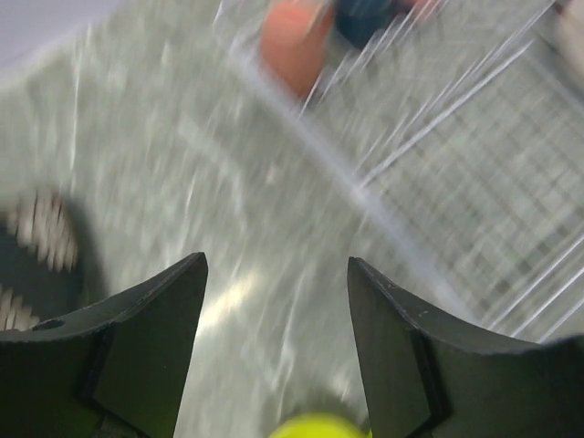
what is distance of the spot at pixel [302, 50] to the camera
Roughly 0.315 metres from the viewpoint.

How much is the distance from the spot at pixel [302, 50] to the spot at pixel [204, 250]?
Close to 0.223 metres.

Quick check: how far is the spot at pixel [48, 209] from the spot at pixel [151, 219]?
Somewhere around 0.103 metres.

